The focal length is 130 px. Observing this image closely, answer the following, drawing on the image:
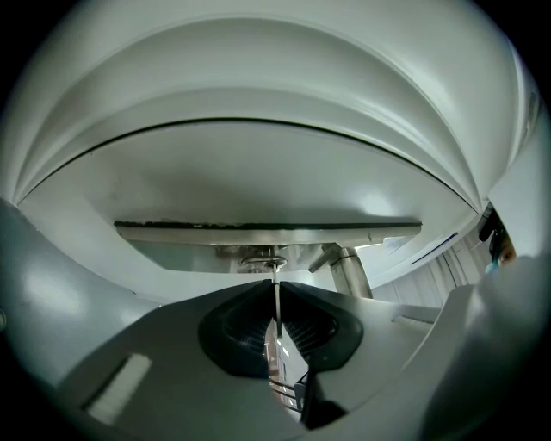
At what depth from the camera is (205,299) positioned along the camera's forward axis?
0.07m

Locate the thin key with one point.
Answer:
(277, 297)

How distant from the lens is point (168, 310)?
49mm

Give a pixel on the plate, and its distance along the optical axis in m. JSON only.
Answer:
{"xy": [268, 235], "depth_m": 0.109}

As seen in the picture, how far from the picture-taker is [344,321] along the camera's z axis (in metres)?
0.05

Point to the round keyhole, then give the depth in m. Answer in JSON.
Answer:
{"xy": [263, 257], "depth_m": 0.121}
